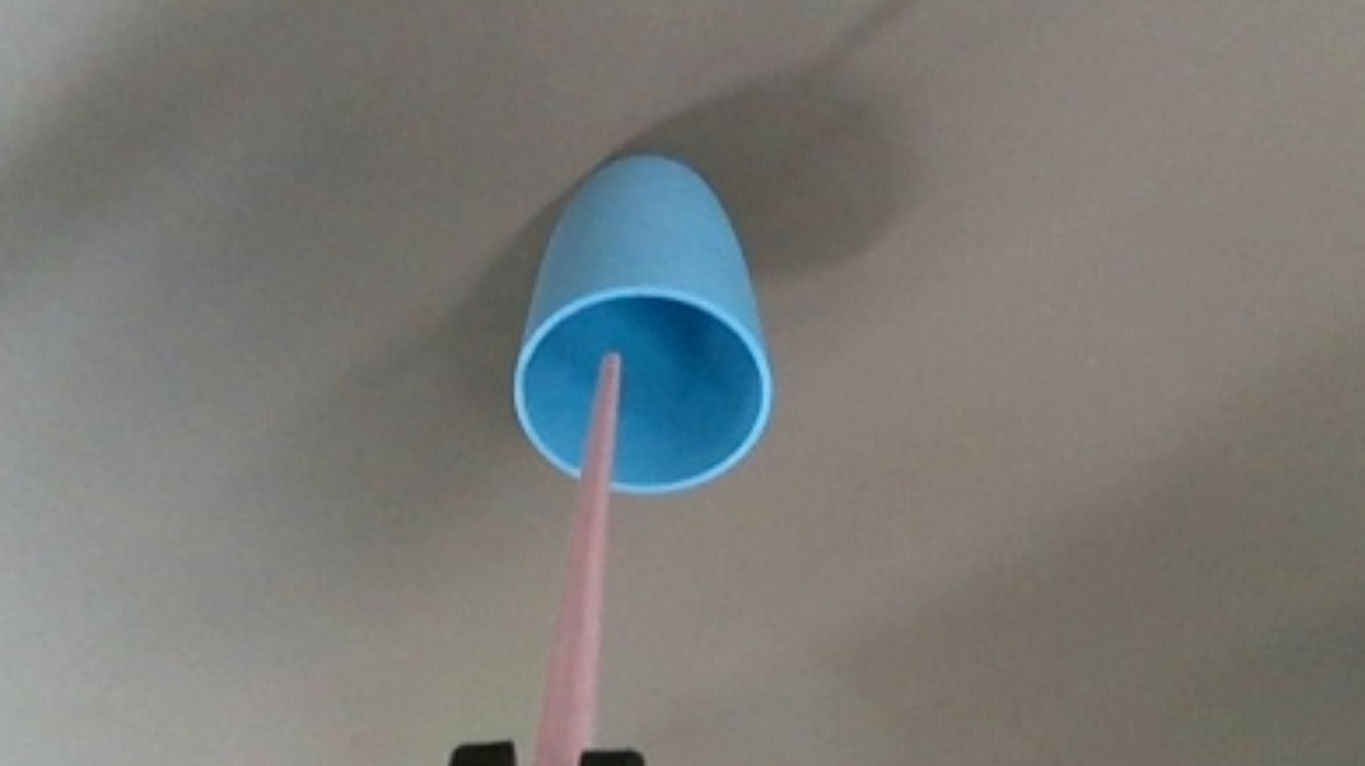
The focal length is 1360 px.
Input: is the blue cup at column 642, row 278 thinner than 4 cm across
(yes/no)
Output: no
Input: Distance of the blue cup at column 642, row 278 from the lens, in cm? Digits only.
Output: 37.9
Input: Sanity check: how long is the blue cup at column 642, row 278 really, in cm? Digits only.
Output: 11.0
